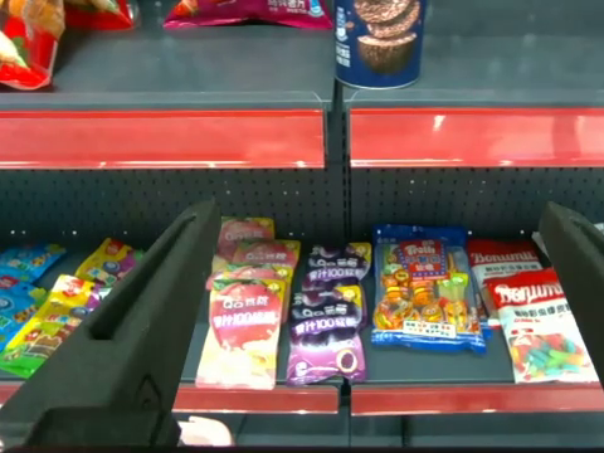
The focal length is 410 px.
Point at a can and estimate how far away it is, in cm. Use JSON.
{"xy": [379, 24], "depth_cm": 26.6}
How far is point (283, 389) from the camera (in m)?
0.558
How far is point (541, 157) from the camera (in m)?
0.285
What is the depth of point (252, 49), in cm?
36.0
